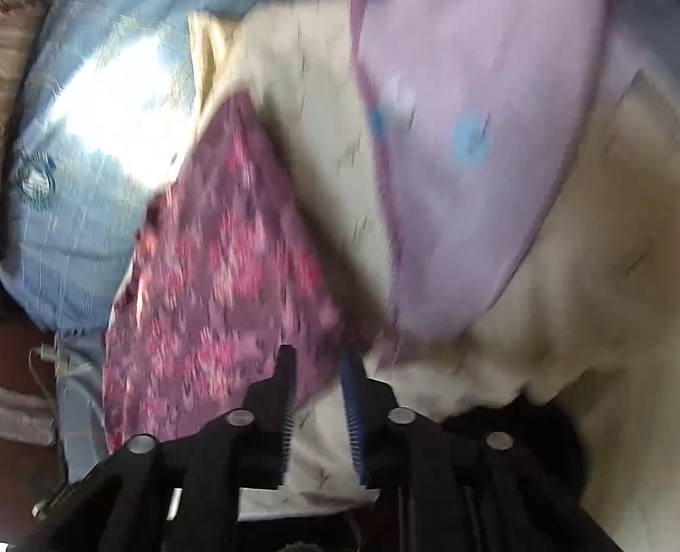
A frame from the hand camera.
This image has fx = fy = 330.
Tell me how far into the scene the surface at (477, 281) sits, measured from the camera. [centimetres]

12.0 centimetres

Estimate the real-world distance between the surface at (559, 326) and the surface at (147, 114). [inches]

23.8 inches

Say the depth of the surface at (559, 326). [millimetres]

92 millimetres

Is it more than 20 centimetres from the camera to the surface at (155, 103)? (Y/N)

Y

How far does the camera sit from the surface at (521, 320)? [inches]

4.1 inches

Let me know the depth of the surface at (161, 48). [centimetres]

36.7 centimetres

